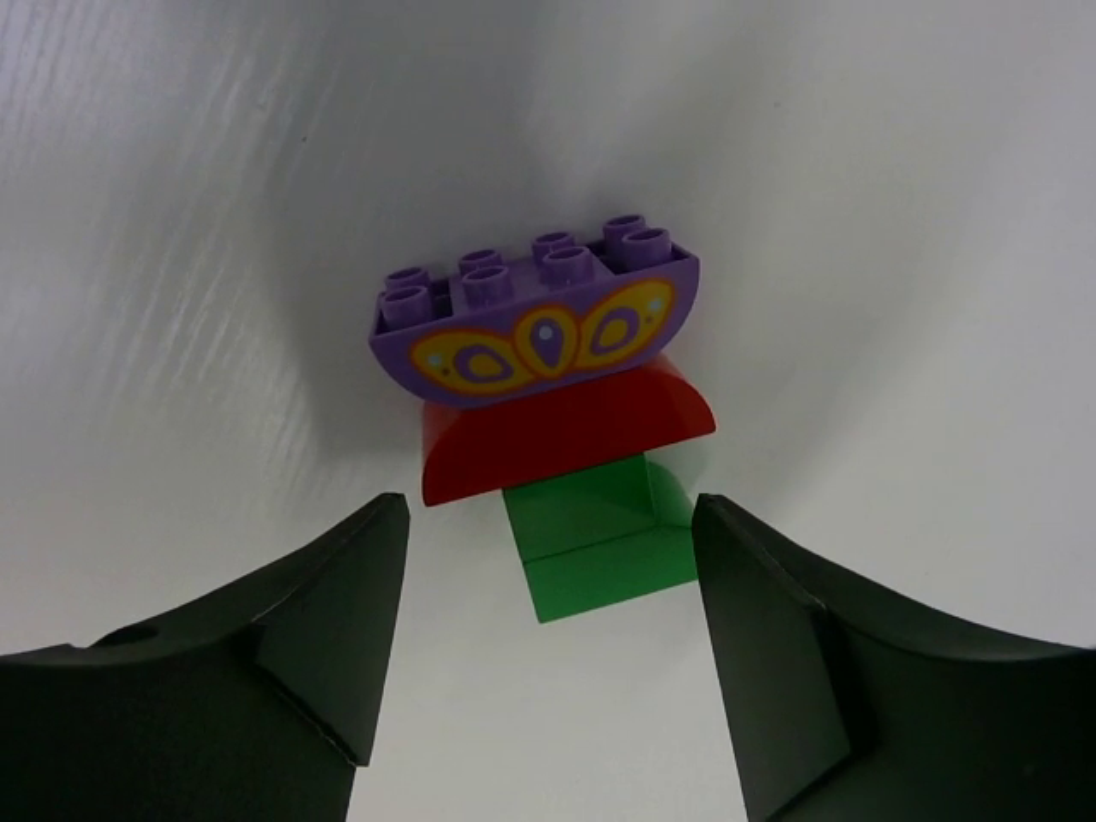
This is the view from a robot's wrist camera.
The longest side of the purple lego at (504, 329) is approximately 6.2 centimetres.
